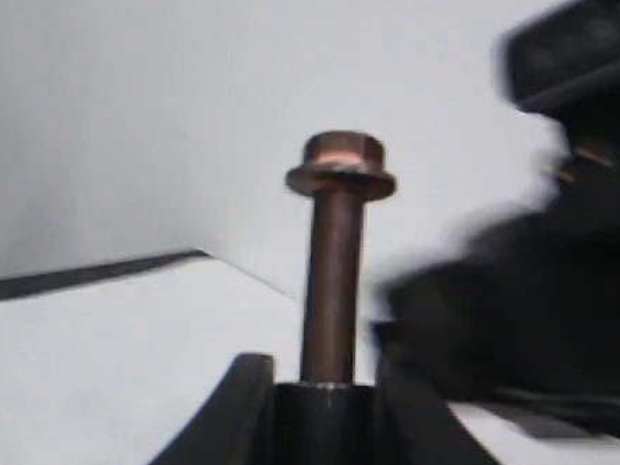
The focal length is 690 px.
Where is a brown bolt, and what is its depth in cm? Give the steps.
Location: (340, 171)
Opposite edges: (340, 131), (340, 382)
Apparent size = 382 - 131 = 251 px
Physical size: about 4.4 cm
Depth = focal length * physical size / apparent size = 690 * 4.4 / 251 = 12.1 cm
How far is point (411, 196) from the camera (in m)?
0.73
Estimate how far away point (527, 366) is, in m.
0.13
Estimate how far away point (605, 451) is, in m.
0.66
